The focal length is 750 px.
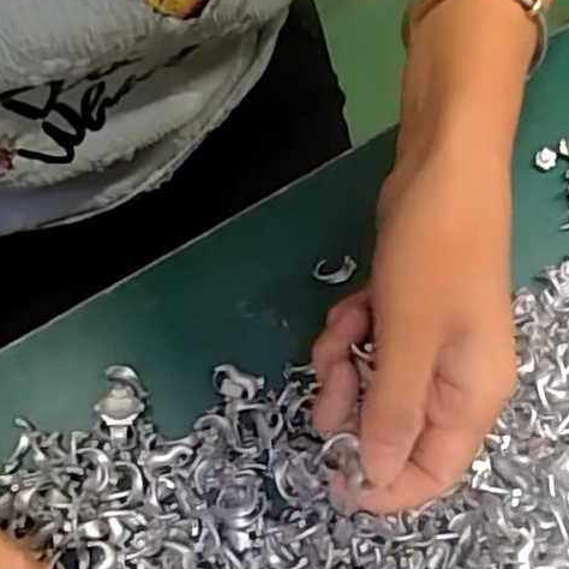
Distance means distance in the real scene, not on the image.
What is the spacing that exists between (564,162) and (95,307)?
0.717ft

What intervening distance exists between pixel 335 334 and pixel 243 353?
6.8 cm

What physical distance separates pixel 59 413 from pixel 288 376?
93 mm

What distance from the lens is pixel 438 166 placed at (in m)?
0.239

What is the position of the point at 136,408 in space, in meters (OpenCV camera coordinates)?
(-0.058, 0.049, 0.305)

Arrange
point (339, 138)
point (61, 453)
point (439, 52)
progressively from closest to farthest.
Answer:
point (439, 52) → point (61, 453) → point (339, 138)

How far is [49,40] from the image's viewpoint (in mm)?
244

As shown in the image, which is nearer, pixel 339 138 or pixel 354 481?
pixel 354 481

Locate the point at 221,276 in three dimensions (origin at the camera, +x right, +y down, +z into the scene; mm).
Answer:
(-26, -3, 323)

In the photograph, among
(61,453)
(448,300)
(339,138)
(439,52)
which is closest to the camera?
(448,300)

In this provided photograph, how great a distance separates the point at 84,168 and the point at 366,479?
0.643ft

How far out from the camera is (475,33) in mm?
268

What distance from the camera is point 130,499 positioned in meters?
0.296

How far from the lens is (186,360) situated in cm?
31.6

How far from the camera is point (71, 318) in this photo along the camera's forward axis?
0.319 metres

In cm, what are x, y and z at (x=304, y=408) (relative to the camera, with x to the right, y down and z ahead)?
(0.8, 5.0, 30.8)

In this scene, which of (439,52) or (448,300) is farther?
(439,52)

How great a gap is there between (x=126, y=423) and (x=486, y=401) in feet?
0.470

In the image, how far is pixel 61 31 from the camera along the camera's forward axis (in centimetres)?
24.4

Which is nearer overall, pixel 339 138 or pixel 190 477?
pixel 190 477

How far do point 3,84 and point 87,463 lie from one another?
145mm

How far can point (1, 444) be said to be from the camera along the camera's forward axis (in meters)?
0.305

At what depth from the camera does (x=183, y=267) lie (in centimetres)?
32.5
